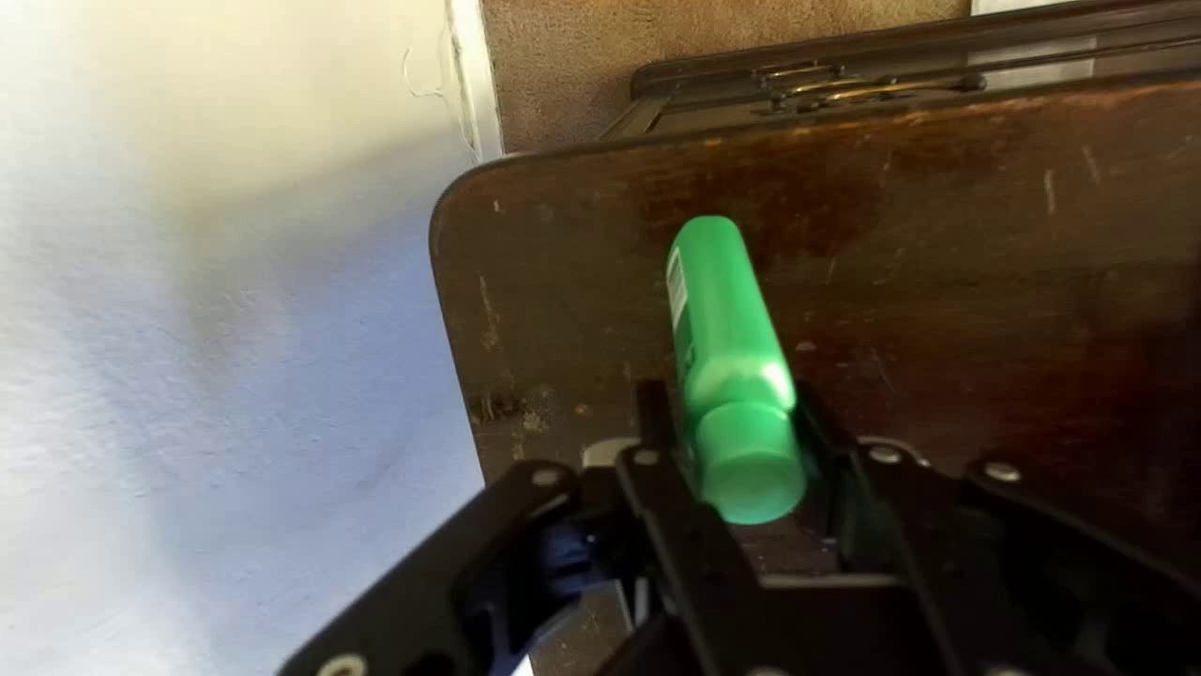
Teleop here, how wide is the green bottle near (727, 320) so I can set the jaws?
2.5 centimetres.
What is the true 3D distance from the dark dresser near (985, 236) to the green bottle near (727, 320)?
9.6 centimetres.
I'm trying to figure out if the green bottle near (727, 320) or the dark dresser near (985, 236) is closer to the camera. Which?
The green bottle.
